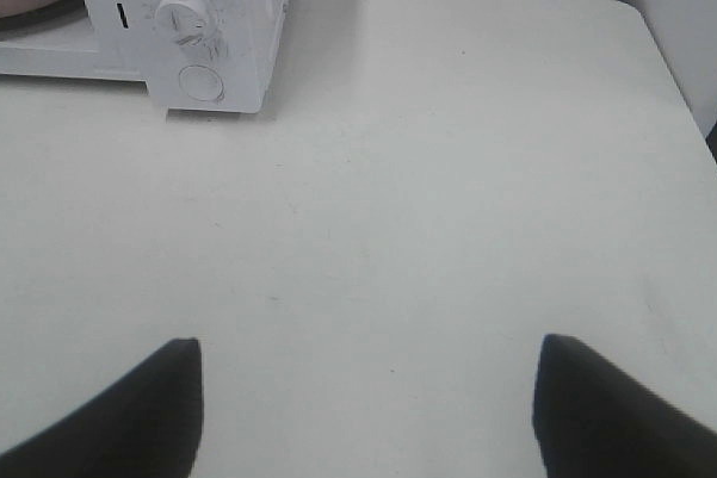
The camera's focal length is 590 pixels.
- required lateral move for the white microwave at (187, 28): Left
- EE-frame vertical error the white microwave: Up by 2 inches
